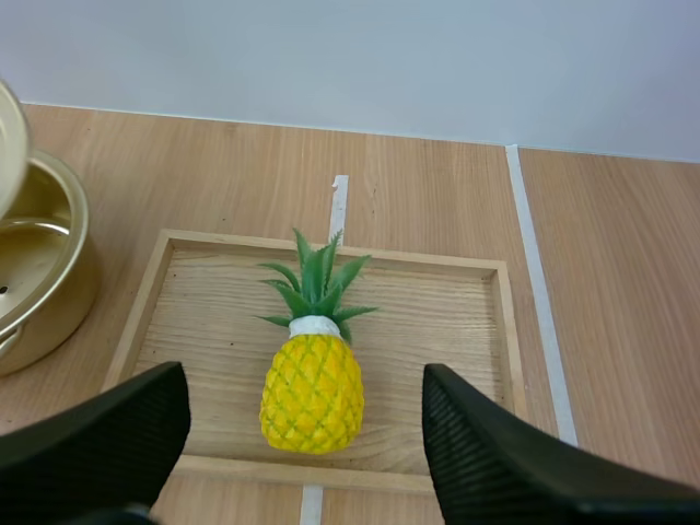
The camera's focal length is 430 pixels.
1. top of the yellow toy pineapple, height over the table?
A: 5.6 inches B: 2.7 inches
B
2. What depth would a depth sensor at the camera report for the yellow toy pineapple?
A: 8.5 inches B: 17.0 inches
A
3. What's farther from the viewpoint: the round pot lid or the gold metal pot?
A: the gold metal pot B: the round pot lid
A
